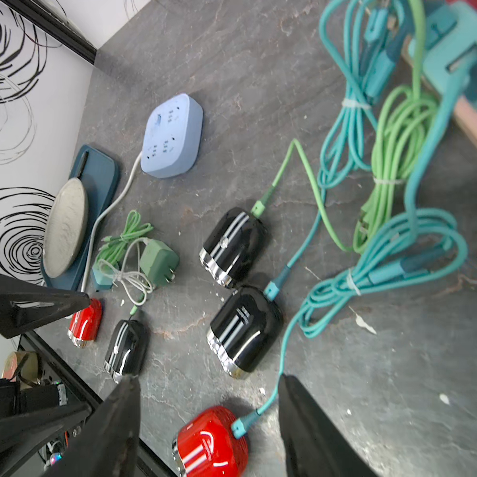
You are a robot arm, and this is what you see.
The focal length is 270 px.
distance from camera to the blue power block at pixel (173, 126) - 0.360 meters
shift to point the fingers at the blue power block at pixel (173, 126) - left 0.051 meters, then up 0.051 meters
